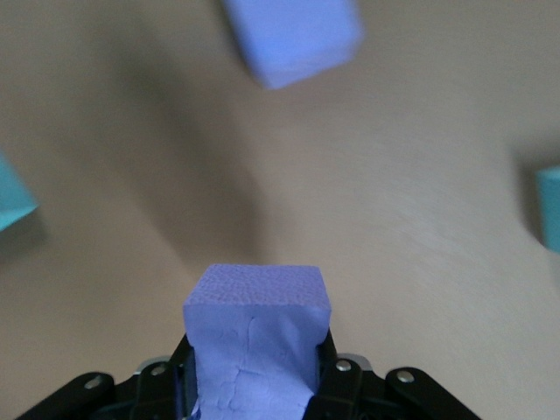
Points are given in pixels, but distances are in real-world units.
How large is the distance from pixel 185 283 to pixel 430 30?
0.865 feet

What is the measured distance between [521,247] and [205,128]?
257mm

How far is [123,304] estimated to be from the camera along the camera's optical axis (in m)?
0.289

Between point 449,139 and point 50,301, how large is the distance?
352 mm

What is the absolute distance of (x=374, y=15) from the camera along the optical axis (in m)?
0.230

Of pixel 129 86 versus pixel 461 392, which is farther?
pixel 461 392

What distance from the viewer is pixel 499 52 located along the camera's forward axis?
230 millimetres

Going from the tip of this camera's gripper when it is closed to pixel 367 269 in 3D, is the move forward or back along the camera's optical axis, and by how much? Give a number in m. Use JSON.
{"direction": "forward", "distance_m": 0.105}

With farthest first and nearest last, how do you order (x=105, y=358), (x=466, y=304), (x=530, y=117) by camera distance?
(x=105, y=358) > (x=466, y=304) > (x=530, y=117)

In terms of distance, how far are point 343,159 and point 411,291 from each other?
0.120m

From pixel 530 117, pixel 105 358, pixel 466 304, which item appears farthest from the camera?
pixel 105 358

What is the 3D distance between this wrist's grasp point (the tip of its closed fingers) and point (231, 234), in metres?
0.118

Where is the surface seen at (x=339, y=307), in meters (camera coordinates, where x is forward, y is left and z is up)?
(0.277, -0.047, -0.079)

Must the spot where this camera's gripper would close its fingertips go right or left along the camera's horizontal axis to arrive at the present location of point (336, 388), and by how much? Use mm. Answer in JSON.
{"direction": "right", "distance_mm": 27}

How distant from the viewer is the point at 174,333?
29.2 cm

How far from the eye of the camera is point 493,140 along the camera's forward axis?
242 mm

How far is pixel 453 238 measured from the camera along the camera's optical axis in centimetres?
25.9

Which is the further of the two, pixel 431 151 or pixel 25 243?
pixel 25 243

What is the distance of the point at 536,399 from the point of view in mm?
283

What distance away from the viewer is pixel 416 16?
228 millimetres

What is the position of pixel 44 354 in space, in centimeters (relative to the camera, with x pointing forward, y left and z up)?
(30.6, 21.7, -13.1)

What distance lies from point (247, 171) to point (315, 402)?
0.191m

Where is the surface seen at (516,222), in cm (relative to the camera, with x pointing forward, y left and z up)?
(25.3, -17.7, -0.9)

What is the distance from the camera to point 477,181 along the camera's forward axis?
24.9 centimetres

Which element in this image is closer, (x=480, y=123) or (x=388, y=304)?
(x=480, y=123)

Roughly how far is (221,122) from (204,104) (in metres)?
0.018

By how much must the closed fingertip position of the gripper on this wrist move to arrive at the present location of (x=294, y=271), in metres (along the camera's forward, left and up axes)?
(0.008, -0.017, 0.029)
